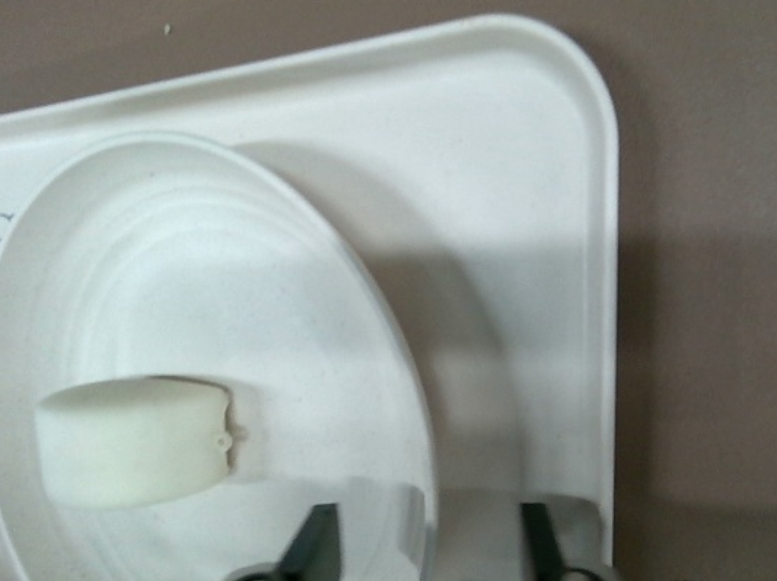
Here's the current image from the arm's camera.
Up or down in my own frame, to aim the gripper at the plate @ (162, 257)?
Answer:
Up
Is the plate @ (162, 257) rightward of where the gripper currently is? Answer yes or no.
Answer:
No
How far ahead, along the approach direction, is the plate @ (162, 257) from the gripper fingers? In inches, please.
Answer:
1.6 in
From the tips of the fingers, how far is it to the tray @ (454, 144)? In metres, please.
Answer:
0.110 m
